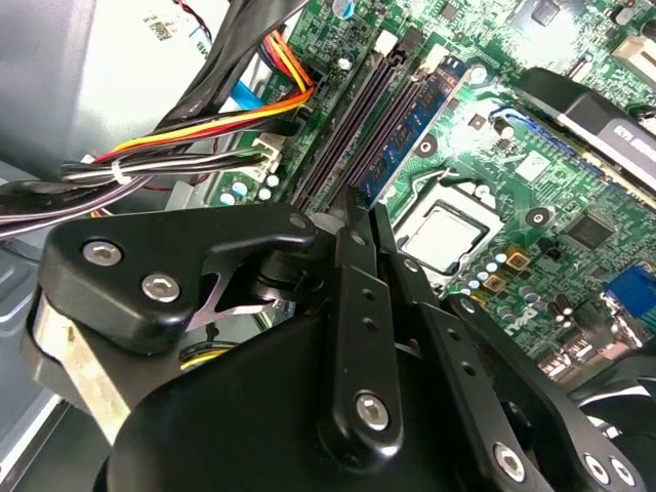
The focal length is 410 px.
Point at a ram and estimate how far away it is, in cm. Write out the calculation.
Position in the image: (411, 134)
Edges: (365, 195), (456, 59)
Apparent size = sqrt((456 - 365)^2 + (195 - 59)^2) = 164 px
Actual size ≈ 6.3 cm
Distance = focal length * actual size / apparent size = 410 * 6.3 / 164 = 15.8 cm
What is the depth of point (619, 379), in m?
0.201
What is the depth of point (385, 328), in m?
0.088
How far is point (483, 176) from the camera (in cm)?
20.7
